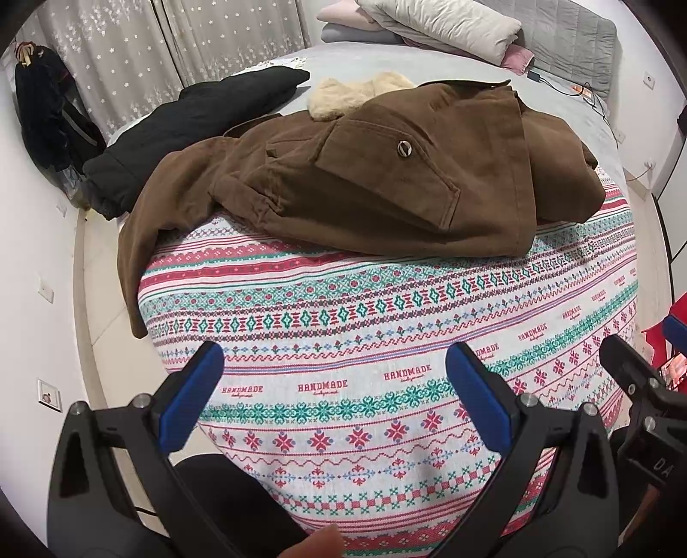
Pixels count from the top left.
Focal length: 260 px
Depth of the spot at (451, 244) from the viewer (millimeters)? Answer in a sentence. The z-distance from the camera to the spot at (451, 244) is 231 mm.
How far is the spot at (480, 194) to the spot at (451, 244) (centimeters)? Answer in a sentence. The spot at (451, 244) lies at a distance from the spot at (480, 194) of about 6.1 cm.
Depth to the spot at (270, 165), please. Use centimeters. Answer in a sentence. The distance from the camera to the spot at (270, 165) is 25.6 cm.
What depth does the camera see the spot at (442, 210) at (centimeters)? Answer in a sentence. From the viewpoint of this photo, the spot at (442, 210) is 22.2 cm away.
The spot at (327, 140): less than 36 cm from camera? yes
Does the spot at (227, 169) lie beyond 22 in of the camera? no
